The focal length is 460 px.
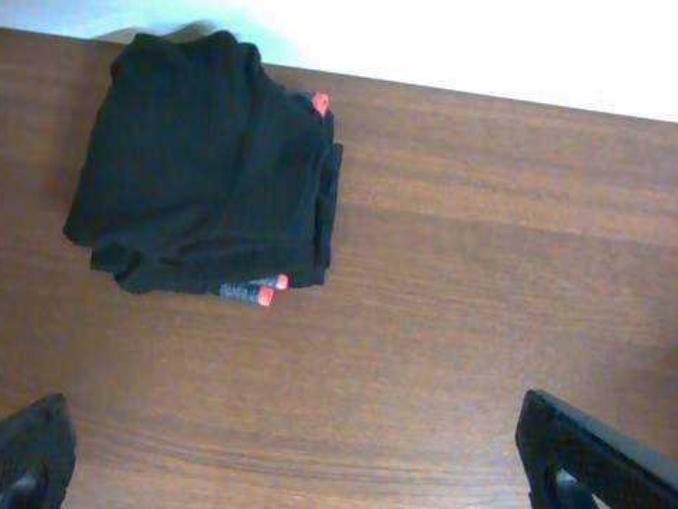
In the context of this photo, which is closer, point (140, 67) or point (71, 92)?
point (140, 67)

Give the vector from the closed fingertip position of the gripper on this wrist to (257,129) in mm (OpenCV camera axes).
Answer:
(-63, -143, 303)

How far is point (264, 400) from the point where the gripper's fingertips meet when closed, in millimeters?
352

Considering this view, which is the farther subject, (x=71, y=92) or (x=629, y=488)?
(x=71, y=92)

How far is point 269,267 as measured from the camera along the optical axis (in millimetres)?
411

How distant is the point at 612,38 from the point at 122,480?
0.600 m

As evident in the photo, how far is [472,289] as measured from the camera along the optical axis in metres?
0.479

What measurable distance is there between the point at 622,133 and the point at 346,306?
1.230 feet

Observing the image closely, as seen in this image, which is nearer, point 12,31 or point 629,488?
point 629,488

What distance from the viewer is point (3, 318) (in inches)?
16.05

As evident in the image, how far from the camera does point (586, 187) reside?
1.714 ft

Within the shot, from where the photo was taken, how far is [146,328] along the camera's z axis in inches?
16.70

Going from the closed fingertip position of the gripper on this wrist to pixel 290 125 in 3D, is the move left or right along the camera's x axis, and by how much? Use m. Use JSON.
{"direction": "left", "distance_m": 0.035}

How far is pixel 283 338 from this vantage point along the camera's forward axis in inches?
17.33

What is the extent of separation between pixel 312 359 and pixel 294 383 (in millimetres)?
28

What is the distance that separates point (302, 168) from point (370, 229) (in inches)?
4.29

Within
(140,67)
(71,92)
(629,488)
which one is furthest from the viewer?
(71,92)

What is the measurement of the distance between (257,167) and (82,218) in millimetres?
156

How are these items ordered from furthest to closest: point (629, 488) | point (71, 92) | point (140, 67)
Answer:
point (71, 92), point (140, 67), point (629, 488)

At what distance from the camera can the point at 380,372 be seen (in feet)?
1.465

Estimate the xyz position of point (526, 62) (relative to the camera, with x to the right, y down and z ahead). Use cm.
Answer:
(18.8, -19.3, 47.8)

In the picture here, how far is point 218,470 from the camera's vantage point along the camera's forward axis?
407mm

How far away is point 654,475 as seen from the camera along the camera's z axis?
6.5cm

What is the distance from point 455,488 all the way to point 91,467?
334mm

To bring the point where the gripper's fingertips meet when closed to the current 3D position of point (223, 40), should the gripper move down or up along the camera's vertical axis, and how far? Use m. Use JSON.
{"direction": "up", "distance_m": 0.229}

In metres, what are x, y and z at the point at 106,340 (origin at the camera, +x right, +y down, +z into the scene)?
(-0.220, 0.081, 0.417)

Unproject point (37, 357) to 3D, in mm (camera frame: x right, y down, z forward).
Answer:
(-282, 96, 405)
